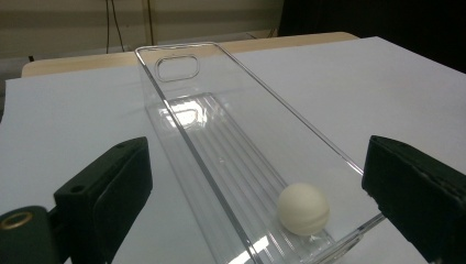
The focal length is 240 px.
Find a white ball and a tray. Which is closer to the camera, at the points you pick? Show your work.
White ball: pixel (303, 205), depth ≈ 17.5 cm
Tray: pixel (243, 145), depth ≈ 27.0 cm
Compare the depths: 17.5 < 27.0
Answer: white ball
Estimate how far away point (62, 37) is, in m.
1.263
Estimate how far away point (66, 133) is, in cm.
25.7
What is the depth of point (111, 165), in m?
0.069
